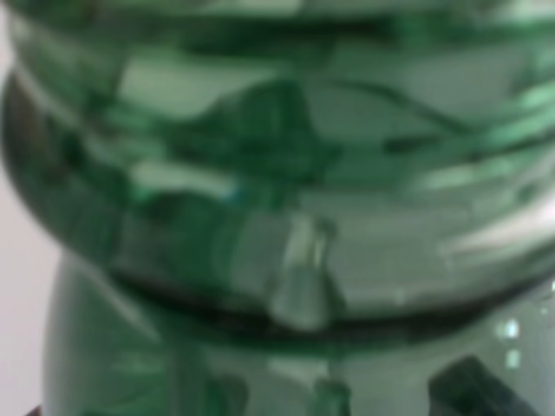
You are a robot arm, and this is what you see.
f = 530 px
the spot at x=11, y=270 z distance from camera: 12.1 in
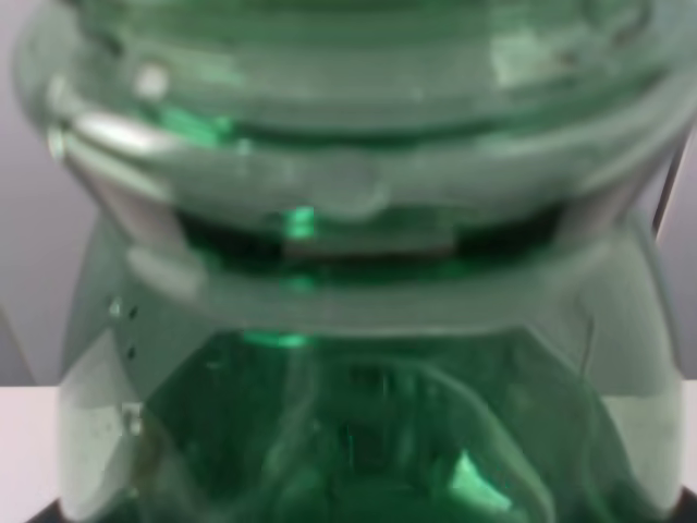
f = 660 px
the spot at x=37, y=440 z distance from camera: 11.7 in
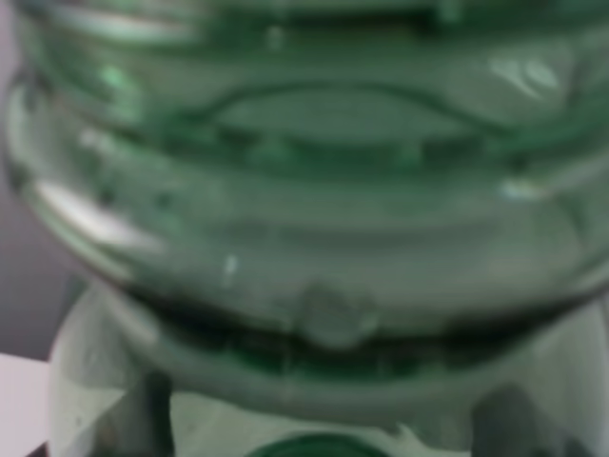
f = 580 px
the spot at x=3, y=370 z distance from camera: 15.5 in
